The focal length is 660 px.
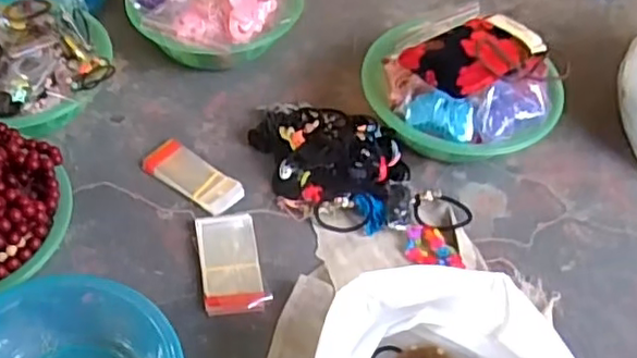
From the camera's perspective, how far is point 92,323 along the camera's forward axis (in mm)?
673

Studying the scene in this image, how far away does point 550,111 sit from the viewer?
34.02 inches

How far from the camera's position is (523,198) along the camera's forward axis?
0.862 metres

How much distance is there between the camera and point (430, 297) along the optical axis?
0.607 m

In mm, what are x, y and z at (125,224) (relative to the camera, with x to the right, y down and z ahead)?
(-231, 55, 766)

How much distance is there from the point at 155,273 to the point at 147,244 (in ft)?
0.139

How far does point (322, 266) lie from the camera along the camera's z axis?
752mm

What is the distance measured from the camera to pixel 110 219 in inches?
30.25

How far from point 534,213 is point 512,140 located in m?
0.092

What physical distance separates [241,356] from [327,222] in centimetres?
20.1

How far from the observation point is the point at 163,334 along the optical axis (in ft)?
1.962

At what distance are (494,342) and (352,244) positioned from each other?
0.764ft

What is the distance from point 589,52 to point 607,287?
37.6cm

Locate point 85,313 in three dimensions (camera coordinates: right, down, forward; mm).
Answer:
(-254, 146, 681)

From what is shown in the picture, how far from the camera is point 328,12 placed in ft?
3.540

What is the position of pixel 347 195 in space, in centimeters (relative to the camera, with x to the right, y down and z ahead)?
(3.0, 2.3, 78.7)

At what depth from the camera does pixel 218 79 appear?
95.1cm
